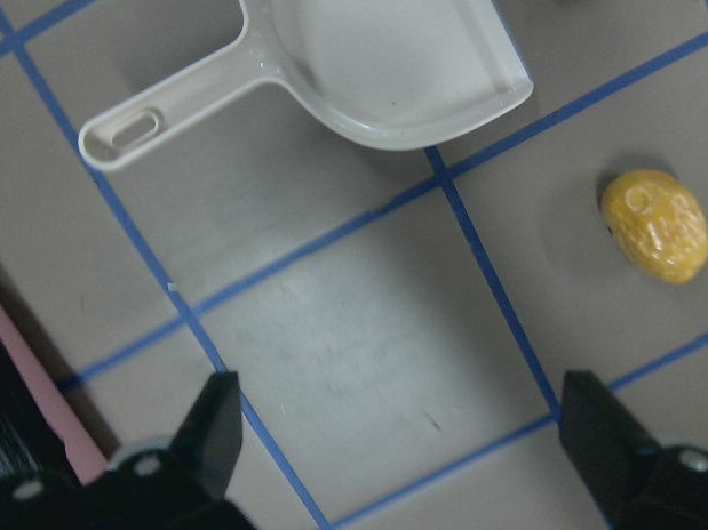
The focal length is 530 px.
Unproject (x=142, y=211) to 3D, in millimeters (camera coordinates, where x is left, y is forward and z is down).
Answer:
(167, 419, -42)

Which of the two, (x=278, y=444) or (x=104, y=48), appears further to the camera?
(x=278, y=444)

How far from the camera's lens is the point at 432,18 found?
396mm

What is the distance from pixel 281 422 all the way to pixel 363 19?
12.91 inches

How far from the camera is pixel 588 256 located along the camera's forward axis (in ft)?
1.446

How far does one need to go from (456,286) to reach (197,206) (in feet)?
0.721

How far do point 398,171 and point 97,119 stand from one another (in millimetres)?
232

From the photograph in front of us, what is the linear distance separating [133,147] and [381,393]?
0.281m

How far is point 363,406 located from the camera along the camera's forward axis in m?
0.449

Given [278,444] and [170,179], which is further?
[278,444]

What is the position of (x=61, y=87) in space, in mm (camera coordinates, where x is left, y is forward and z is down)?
(224, 404, -136)

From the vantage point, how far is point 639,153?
43.1 cm

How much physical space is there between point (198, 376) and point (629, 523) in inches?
15.62

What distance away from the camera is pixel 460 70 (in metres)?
0.401

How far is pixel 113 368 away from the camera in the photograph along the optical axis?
43.6 cm

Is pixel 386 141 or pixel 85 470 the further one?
pixel 85 470

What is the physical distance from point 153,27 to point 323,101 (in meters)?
0.140

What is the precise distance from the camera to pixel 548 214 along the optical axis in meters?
0.434

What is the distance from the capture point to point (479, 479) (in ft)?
1.519

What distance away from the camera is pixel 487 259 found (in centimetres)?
43.6

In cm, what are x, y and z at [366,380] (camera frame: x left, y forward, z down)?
(-1.1, 44.6, 9.8)
